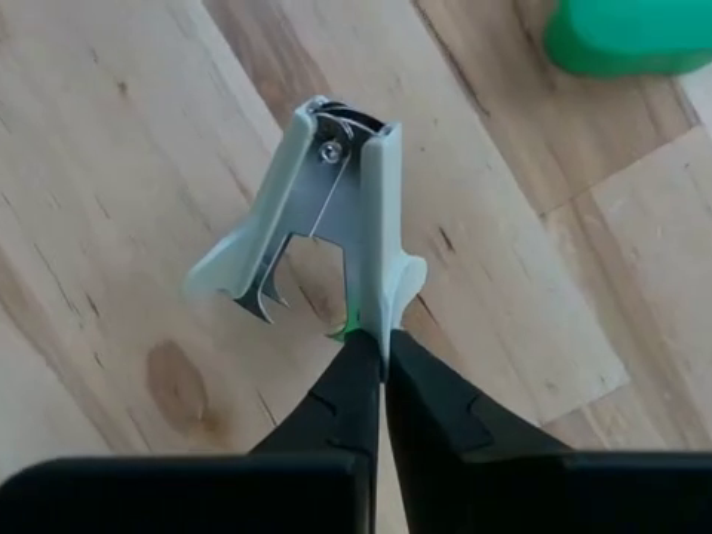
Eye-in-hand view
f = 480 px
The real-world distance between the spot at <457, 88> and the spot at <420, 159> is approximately 2.0 cm.
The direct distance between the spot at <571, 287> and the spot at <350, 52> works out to 8.3 cm.
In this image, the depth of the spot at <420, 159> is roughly 12.4 cm.
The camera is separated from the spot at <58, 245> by 13.6 cm.
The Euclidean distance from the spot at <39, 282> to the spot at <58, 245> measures 1.3 cm.
